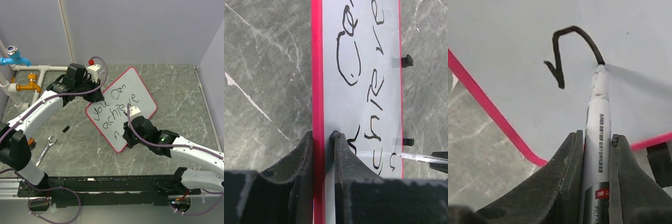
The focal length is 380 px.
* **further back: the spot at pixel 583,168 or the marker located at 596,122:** the marker located at 596,122
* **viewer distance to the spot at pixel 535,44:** 183 mm
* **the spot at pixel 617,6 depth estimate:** 168 mm
